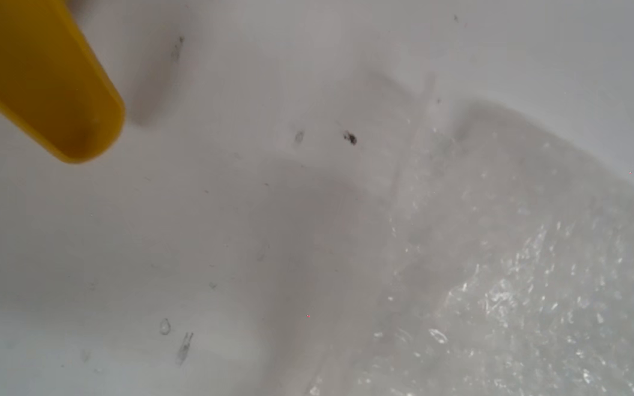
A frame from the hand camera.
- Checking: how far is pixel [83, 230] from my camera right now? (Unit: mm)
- 154 millimetres
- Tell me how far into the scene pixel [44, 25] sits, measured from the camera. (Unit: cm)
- 9.9 centimetres
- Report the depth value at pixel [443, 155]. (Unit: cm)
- 19.3 centimetres
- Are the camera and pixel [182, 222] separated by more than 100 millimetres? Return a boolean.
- true
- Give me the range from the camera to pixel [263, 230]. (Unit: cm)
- 16.8 centimetres
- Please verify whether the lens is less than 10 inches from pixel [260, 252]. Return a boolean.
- true
